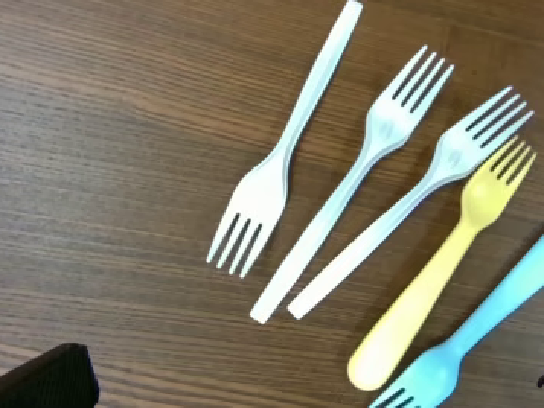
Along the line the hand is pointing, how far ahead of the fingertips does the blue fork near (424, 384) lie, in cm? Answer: 11.0
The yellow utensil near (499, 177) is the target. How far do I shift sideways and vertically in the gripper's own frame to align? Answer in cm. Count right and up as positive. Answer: 9.6, -4.4
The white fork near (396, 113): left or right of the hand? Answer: right
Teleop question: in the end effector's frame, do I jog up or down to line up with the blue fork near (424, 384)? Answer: down
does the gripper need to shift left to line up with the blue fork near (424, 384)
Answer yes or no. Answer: no
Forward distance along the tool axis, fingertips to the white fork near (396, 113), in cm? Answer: 19.5
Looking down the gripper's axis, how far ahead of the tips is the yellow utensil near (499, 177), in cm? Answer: 18.6
